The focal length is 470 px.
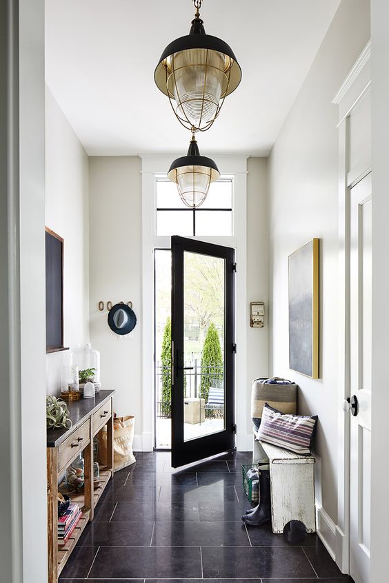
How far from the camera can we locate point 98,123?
414cm

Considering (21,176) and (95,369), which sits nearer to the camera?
(21,176)

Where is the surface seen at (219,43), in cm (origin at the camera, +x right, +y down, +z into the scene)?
(11, -106, 200)

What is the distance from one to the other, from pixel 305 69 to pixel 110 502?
3.46 meters

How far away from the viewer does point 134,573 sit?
254cm

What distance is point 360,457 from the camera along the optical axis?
7.65 feet

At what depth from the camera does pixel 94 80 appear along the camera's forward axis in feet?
11.2

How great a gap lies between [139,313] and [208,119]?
299cm

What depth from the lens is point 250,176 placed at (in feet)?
16.5

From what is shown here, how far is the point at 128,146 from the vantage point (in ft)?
15.5

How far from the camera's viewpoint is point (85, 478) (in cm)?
316

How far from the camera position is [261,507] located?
3143 millimetres

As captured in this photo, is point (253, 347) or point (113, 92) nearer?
point (113, 92)

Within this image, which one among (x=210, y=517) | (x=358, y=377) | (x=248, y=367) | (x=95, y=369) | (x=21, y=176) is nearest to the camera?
(x=21, y=176)

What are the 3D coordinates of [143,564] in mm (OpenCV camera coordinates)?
(-284, 1534, 2623)

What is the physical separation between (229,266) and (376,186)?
3990 mm

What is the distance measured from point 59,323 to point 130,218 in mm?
1668

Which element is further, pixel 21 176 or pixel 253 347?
pixel 253 347

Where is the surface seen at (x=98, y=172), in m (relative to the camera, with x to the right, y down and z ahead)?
(-1.02, -1.27, 5.00)

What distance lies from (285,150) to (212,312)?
1653 millimetres

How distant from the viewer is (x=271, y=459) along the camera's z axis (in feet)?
9.68

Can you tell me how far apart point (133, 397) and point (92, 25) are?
11.3 ft

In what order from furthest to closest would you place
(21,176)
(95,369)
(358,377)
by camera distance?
(95,369), (358,377), (21,176)
